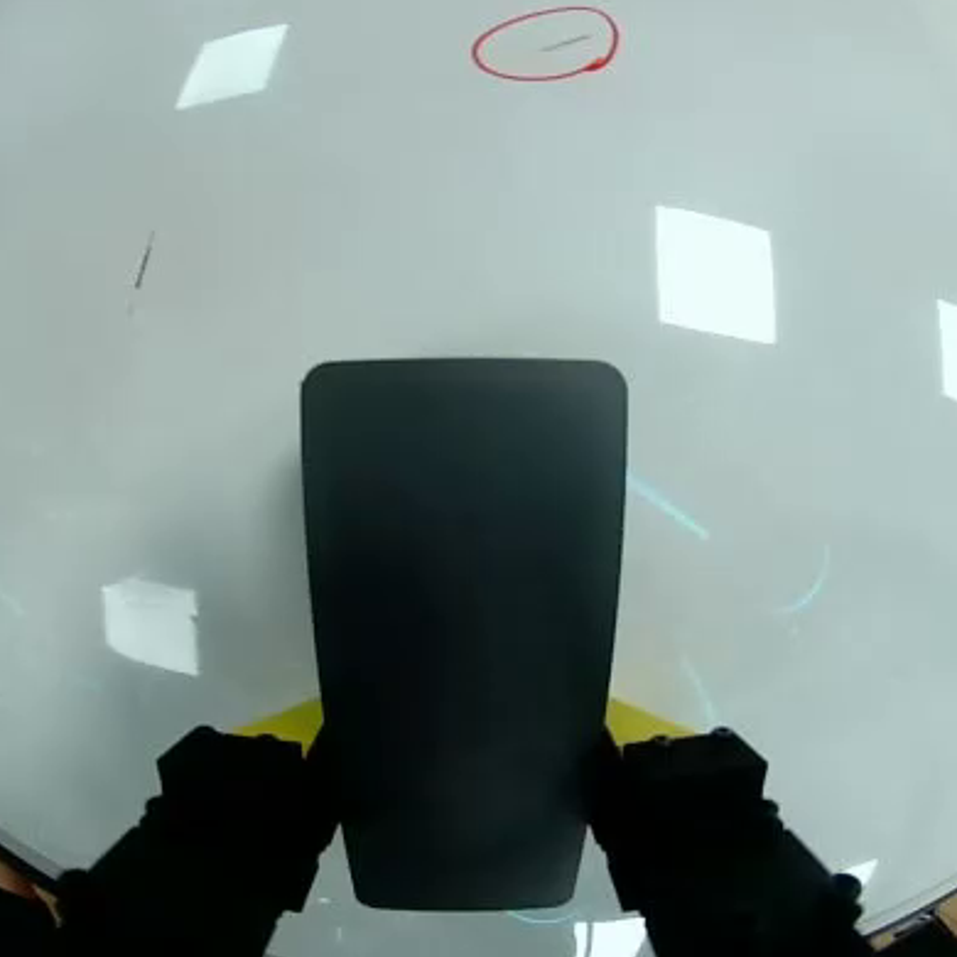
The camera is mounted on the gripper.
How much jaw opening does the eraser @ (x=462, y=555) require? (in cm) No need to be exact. Roughly 5 centimetres
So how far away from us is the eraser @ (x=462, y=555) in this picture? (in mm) Roughly 77 millimetres
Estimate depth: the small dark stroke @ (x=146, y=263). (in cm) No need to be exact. Roughly 11 centimetres
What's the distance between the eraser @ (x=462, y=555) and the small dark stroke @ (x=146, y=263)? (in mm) Roughly 114 millimetres
